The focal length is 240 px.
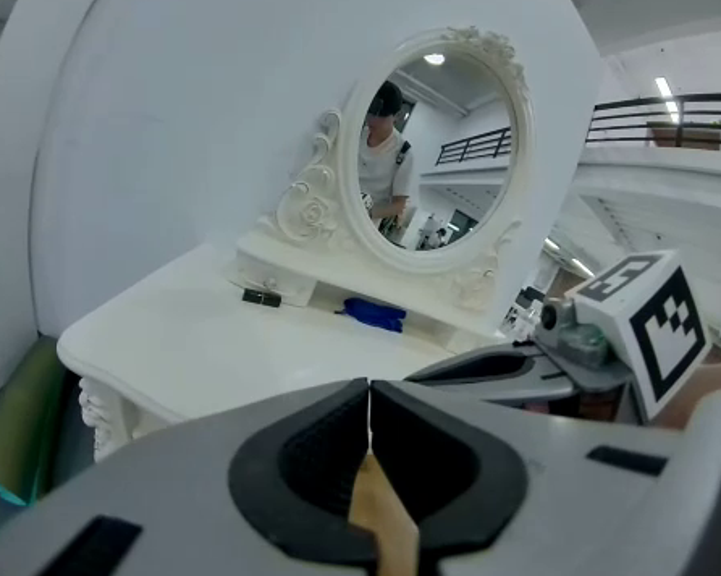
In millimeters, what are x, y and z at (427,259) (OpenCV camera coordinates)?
(185, -76, 652)

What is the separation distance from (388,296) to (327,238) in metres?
0.206

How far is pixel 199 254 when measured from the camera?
514 mm

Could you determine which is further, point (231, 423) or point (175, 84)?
point (175, 84)

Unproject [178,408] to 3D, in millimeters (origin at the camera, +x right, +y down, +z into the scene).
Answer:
(-188, 130, 211)

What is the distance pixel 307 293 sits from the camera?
515mm

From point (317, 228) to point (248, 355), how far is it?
0.340 meters

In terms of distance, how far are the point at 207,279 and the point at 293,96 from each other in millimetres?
463

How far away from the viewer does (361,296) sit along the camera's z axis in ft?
2.074

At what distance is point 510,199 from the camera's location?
2.040 ft

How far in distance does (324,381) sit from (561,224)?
512.7 centimetres

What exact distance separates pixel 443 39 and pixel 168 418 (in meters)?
0.878

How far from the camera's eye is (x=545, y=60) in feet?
1.506

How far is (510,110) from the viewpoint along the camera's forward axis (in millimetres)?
541

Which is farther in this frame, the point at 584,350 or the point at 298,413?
the point at 584,350

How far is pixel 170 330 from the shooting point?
292 mm

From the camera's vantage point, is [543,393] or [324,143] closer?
[543,393]

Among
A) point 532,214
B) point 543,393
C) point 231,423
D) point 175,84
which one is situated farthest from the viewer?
point 532,214

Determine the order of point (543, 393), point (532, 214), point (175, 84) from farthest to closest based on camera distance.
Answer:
point (532, 214)
point (175, 84)
point (543, 393)

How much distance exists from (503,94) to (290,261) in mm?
761

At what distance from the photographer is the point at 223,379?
0.275 metres

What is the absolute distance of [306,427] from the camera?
68mm

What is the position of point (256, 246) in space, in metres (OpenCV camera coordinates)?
(-0.216, -0.082, 0.476)
